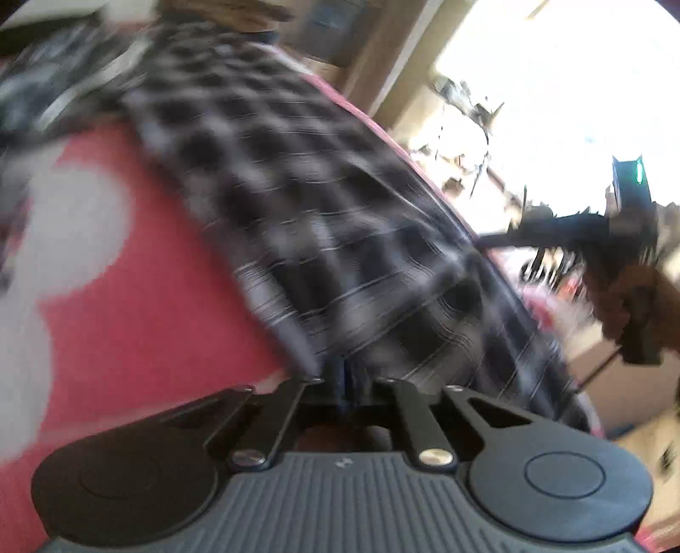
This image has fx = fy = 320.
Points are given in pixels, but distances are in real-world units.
The estimated distance from the spot at pixel [542, 170] to the spot at pixel [236, 306] is 108.5 inches.
The photo places the spot at pixel [596, 386] at a depth of 36.0 inches.
Depth comparison of the spot at pixel [236, 306] and the spot at pixel [542, 170]: the farther is the spot at pixel [542, 170].
The straight-line distance between the spot at pixel [501, 77] and the spot at pixel [596, 386] is 75.9 inches.
Straight-line distance, the spot at pixel [341, 226] to the spot at pixel [105, 315]: 6.2 inches.
Measured from the camera, the closer of the spot at pixel [341, 226] and the spot at pixel [501, 77] is the spot at pixel [341, 226].
